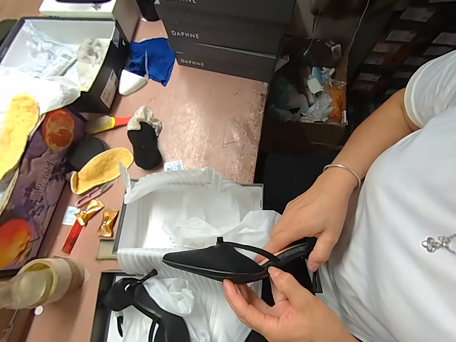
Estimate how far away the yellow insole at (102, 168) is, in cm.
57.6
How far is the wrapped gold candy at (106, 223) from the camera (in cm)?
54.1
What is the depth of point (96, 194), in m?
0.568
